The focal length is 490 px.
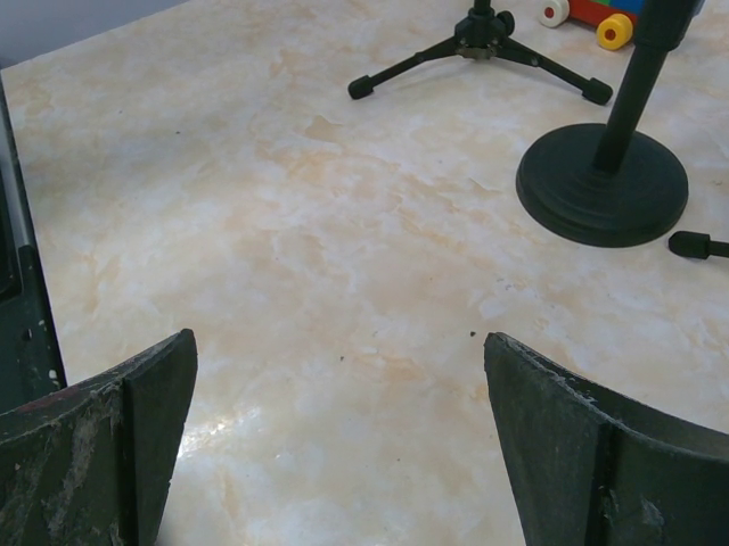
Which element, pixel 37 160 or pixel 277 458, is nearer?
pixel 277 458

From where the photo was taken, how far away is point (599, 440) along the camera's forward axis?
83 mm

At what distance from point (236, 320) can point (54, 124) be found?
0.32 m

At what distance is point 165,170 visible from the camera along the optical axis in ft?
1.34

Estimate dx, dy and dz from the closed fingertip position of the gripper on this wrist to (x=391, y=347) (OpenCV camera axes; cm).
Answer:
(2.3, 2.3, 14.4)

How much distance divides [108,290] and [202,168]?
0.13 m

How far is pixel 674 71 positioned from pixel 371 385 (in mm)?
380

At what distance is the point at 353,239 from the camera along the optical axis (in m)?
0.34

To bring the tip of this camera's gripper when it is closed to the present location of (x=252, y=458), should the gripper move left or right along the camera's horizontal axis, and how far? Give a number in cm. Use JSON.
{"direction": "left", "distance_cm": 5.3}

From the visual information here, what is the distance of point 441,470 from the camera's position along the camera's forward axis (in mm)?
249

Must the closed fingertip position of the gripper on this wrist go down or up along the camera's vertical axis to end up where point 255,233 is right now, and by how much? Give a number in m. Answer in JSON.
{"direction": "up", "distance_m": 0.050}

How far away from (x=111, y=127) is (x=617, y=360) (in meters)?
0.46

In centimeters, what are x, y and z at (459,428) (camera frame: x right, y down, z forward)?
(5.0, 8.2, 26.0)

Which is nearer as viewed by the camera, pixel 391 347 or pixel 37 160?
pixel 391 347

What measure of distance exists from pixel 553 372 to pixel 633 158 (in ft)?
0.95

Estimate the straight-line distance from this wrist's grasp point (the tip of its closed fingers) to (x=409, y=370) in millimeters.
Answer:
142

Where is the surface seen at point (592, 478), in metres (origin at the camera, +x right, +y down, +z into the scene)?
(0.039, 0.036, 0.085)

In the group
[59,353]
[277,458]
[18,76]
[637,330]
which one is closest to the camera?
[277,458]

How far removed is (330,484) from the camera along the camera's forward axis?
9.82 inches

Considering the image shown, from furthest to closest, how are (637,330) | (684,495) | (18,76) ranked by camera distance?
(18,76)
(637,330)
(684,495)

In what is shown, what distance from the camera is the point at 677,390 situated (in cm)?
26.2

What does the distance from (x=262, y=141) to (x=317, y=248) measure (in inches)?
5.25

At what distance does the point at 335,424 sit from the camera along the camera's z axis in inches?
10.53

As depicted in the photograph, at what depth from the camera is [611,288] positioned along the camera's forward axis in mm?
303

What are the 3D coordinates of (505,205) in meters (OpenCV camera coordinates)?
(0.099, -0.048, 0.350)

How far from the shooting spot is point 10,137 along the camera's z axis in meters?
0.46
